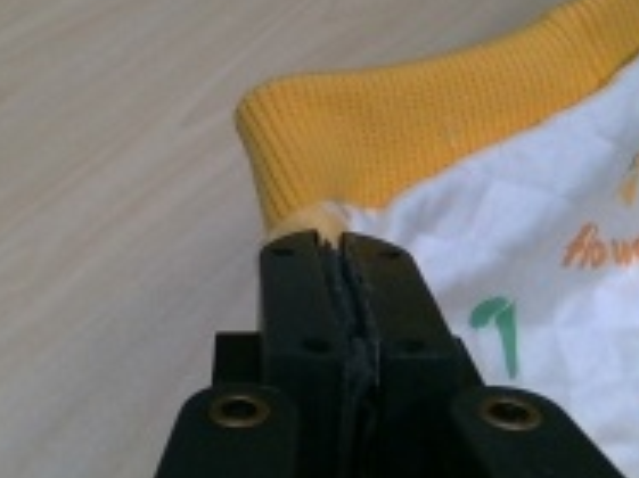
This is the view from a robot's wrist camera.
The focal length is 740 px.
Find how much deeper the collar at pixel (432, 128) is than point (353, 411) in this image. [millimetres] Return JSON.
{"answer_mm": 34}
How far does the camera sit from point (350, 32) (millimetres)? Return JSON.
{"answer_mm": 282}
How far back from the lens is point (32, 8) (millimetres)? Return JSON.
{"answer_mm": 273}
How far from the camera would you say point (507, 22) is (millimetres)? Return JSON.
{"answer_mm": 291}
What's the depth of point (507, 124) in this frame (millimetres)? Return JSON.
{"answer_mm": 117}
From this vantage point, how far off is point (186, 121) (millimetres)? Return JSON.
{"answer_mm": 253}
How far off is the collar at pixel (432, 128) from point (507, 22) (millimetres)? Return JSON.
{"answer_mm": 196}
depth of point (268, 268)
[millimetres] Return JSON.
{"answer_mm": 94}
